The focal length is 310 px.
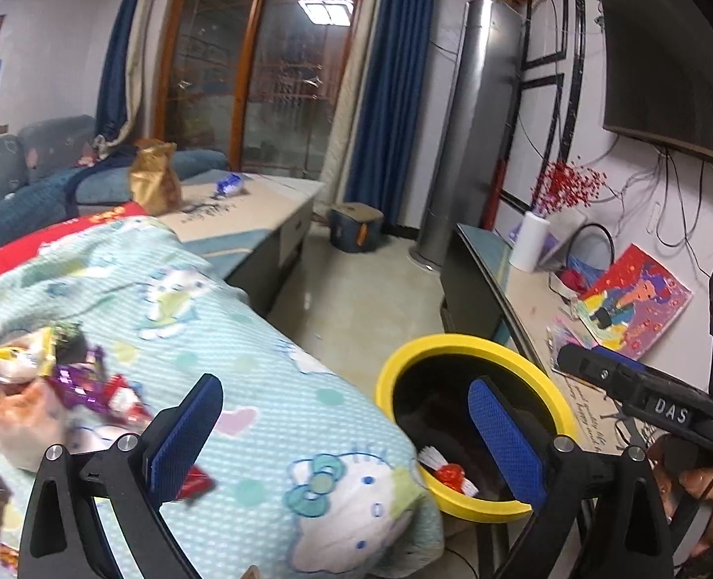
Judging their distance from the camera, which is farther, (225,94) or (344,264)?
(225,94)

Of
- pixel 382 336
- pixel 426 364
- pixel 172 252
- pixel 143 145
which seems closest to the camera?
pixel 172 252

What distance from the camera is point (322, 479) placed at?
0.163 metres

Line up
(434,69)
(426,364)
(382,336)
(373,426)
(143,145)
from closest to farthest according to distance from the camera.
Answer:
1. (373,426)
2. (426,364)
3. (382,336)
4. (434,69)
5. (143,145)

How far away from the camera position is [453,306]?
1165 mm

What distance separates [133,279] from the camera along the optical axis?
0.916 feet

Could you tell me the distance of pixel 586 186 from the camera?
712 millimetres

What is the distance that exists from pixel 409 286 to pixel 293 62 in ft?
6.314

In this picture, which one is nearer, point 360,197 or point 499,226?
point 499,226

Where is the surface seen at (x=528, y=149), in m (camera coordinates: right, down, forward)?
(0.958, -0.778, 1.368)

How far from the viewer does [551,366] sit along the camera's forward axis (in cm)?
51.1

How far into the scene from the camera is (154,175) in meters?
0.795

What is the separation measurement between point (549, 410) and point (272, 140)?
2469 mm

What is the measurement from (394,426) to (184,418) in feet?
0.625

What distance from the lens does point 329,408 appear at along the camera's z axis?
216 millimetres

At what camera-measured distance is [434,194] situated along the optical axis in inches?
67.81

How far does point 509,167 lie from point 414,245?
0.826 m

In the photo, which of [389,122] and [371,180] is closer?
[389,122]

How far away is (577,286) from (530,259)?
0.641 feet

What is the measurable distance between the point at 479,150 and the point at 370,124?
0.713 m

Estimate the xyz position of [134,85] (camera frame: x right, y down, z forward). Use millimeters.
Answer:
(-1788, -1693, 1552)

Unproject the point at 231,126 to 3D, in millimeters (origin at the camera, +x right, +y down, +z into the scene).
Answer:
(-994, -1322, 2050)

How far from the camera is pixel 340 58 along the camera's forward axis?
1816mm
